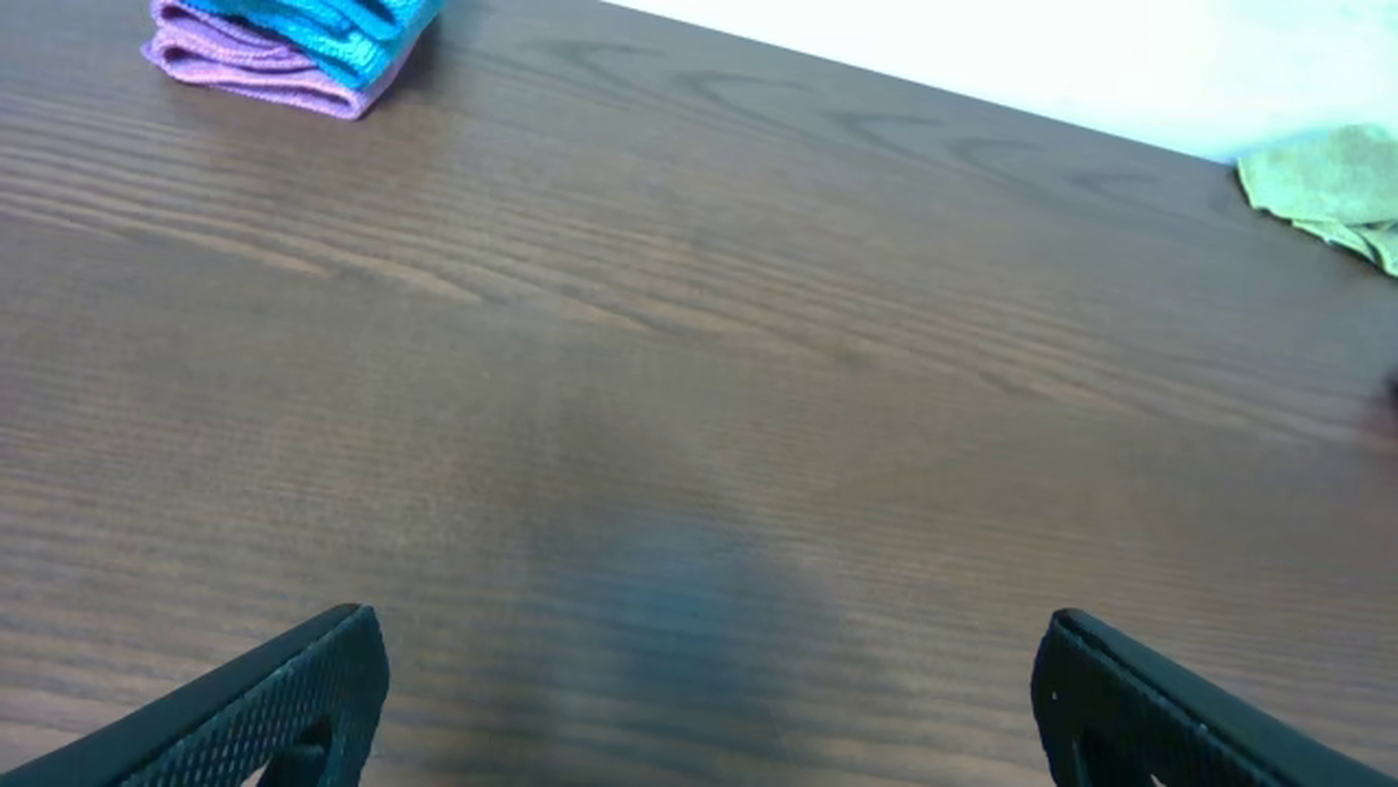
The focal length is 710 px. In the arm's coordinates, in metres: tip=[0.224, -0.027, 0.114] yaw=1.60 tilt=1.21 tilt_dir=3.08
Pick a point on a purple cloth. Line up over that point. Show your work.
Purple cloth: pixel (206, 51)
Going straight down, the gripper lands: below the image
Gap right in the image ≈ -0.224 m
Gap up in the image ≈ 0.311 m
Image right, in the arm's axes = (cos(yaw), sin(yaw)) = (cos(1.60), sin(1.60)) = (-0.029, 1.000)
Image up, in the arm's axes = (-sin(yaw), cos(yaw)) = (-1.000, -0.029)
Move = gap right · image right + gap up · image up = -0.224 · (-0.029, 1.000) + 0.311 · (-1.000, -0.029) = (-0.305, -0.233) m
Target = tip + move = (0.224, -0.027) + (-0.305, -0.233) = (-0.081, -0.260) m
Length of the move = √((-0.305)² + (-0.233)²) = 0.384 m
Already lined up (within 0.02 m)? 0.384 ≥ 0.02, so no
